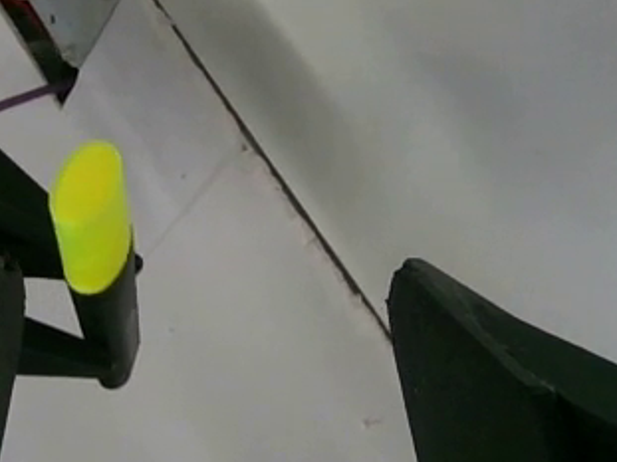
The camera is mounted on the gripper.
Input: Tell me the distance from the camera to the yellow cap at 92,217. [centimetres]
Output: 18.0
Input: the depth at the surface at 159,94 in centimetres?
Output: 47.0
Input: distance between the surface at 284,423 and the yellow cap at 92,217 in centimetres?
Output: 32.7
